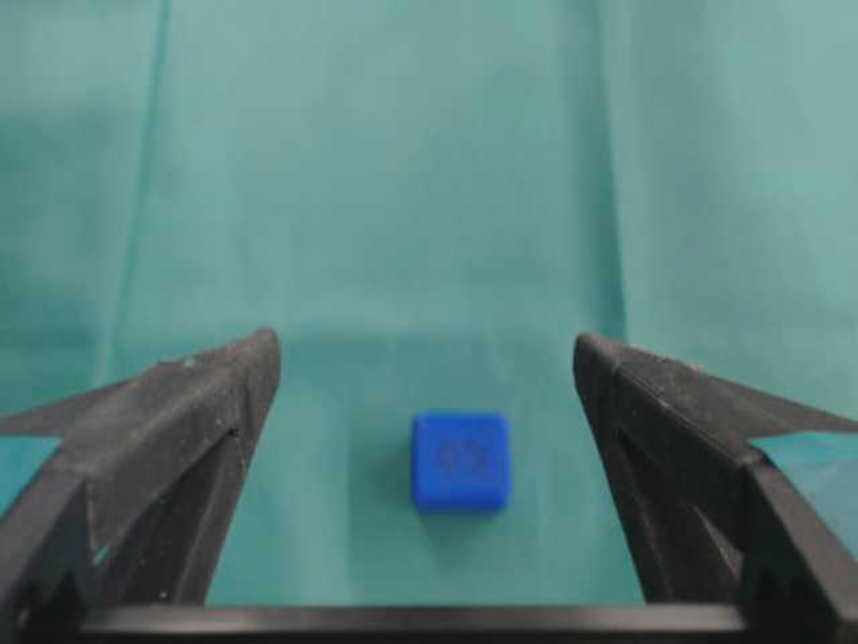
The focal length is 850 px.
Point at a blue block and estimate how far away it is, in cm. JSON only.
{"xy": [461, 462], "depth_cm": 33.6}
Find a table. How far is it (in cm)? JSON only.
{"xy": [402, 163], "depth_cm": 42.6}
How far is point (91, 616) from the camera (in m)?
0.088
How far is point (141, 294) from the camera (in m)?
0.405
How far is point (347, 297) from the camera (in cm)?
40.4
